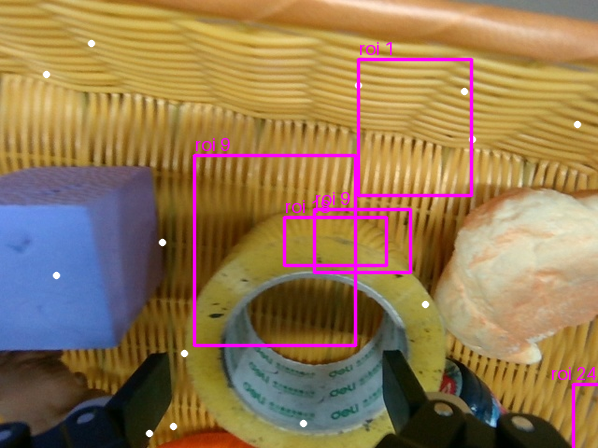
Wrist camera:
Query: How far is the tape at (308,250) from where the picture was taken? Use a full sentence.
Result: The z-distance from the camera to the tape at (308,250) is 14.1 cm.
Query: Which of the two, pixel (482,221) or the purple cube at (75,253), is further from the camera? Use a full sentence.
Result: From the camera's viewpoint, the farther of pixel (482,221) and the purple cube at (75,253) is pixel (482,221).
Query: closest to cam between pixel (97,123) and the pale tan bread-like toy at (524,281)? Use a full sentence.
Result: Of pixel (97,123) and the pale tan bread-like toy at (524,281), nearest the camera position is the pale tan bread-like toy at (524,281).
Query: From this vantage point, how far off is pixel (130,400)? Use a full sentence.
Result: As far as I can tell, pixel (130,400) is 11.5 cm from the camera.
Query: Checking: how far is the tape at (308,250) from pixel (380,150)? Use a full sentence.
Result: In the real scene, the tape at (308,250) and pixel (380,150) are separated by 6.7 cm, point to point.
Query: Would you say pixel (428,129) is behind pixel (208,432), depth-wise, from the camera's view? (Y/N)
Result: N
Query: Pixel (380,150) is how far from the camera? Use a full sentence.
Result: Pixel (380,150) has a depth from the camera of 17.5 cm.
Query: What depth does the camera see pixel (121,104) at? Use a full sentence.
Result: The camera depth at pixel (121,104) is 17.1 cm.
